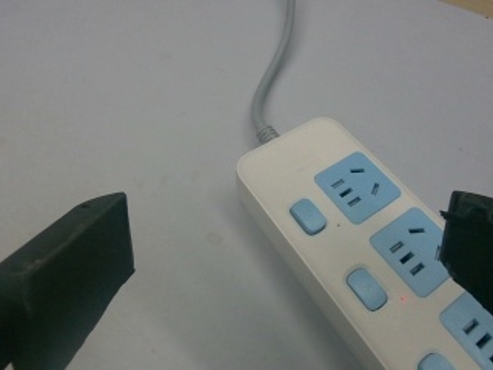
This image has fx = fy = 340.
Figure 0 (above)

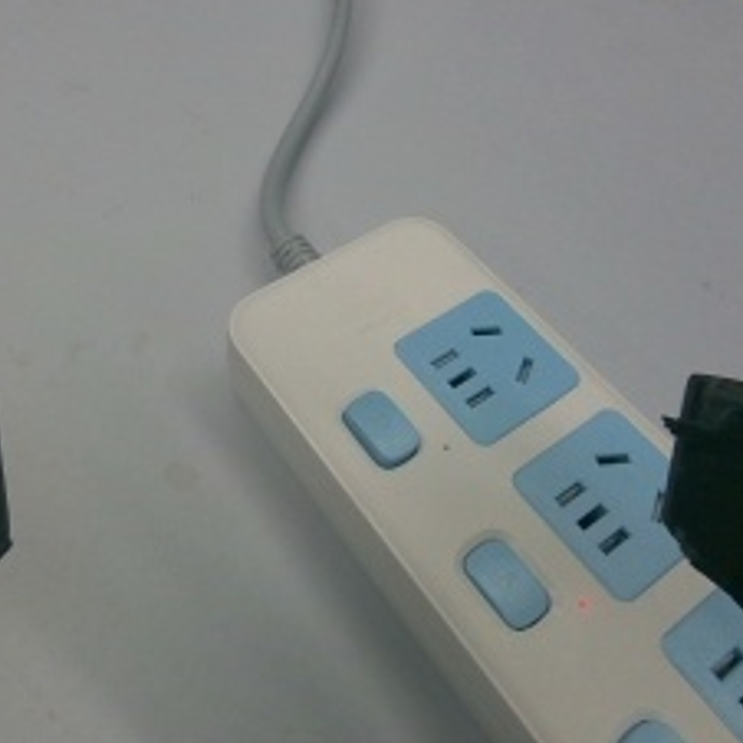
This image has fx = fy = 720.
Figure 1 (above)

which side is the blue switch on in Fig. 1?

Right.

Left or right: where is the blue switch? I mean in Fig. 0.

Right.

